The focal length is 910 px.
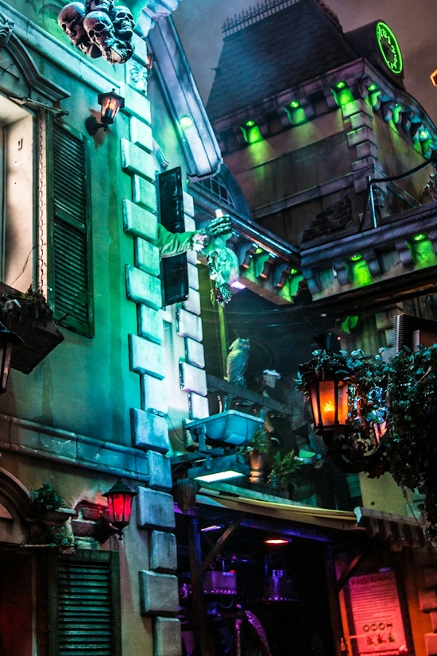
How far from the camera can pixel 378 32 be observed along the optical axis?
80.7ft

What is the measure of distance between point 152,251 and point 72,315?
1.74 metres

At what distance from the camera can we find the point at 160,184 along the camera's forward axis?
1115 cm

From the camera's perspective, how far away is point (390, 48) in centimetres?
2546

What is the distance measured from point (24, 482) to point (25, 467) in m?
0.12

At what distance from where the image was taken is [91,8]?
9.31 meters

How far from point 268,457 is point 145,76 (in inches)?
252

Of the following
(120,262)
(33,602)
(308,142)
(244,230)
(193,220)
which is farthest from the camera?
(308,142)

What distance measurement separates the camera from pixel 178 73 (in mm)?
13288

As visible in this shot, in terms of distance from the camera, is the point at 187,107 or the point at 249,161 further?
the point at 249,161

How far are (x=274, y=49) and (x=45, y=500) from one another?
20.4 meters

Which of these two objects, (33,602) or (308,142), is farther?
(308,142)

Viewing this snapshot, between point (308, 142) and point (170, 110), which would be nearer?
point (170, 110)

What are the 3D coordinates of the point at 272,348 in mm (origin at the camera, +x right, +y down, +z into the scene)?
(1031, 360, 17733)

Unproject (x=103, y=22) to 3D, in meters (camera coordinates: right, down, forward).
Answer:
(-1.21, -3.22, 9.26)

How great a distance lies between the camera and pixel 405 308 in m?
19.1

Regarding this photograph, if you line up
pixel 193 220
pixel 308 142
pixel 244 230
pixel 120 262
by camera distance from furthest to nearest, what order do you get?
pixel 308 142 → pixel 244 230 → pixel 193 220 → pixel 120 262

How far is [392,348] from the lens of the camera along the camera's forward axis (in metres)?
17.5

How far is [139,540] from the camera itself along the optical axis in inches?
347

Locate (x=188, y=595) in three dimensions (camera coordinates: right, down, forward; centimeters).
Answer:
(-42, 354, 1289)

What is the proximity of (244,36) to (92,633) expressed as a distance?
22.3 metres

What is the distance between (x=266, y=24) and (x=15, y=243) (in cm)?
1992

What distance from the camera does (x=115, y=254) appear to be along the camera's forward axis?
31.8ft
